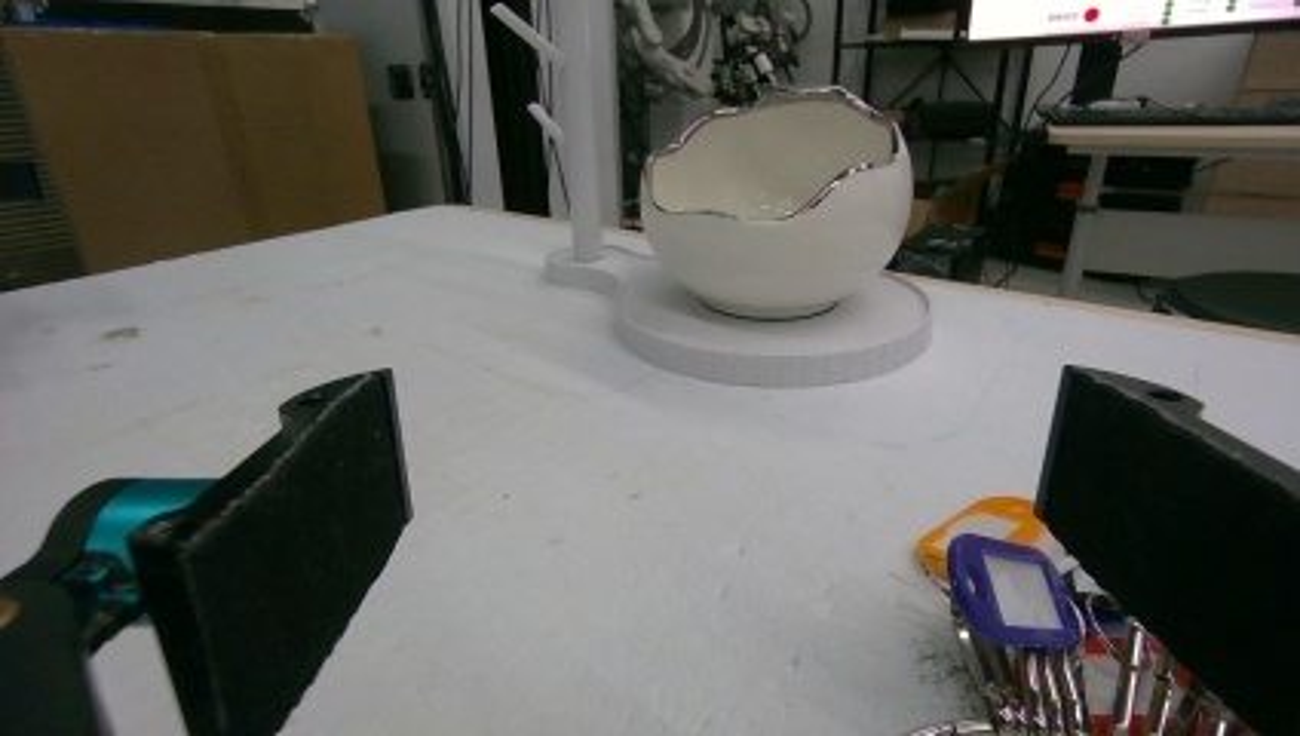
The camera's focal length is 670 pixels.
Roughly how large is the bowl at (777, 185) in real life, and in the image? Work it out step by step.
Physical size: about 12.3 cm
Opposite edges: (642, 203), (909, 203)
Size in the image = 909 - 642 = 267 px
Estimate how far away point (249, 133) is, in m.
1.70
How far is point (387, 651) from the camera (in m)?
0.17
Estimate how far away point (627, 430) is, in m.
0.27
